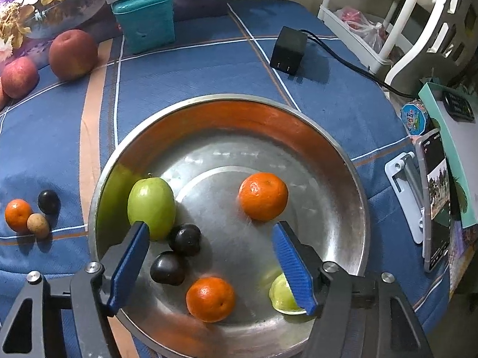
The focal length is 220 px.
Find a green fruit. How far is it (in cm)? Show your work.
Pixel: (150, 199)
Endpoints: (151, 177), (151, 240)
Size in pixels = 240 - 177 = 63 px
True size ≈ 4.8 cm
Distance from the camera = focal length × true size / size in pixels = 220 × 4.8 / 63 = 16.8 cm
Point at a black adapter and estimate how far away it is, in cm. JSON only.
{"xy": [289, 48], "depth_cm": 22.1}
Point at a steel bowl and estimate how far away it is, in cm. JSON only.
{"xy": [207, 143], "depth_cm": 21.1}
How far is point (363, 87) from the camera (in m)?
0.252
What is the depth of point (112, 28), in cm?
28.7
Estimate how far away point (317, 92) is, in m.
0.242
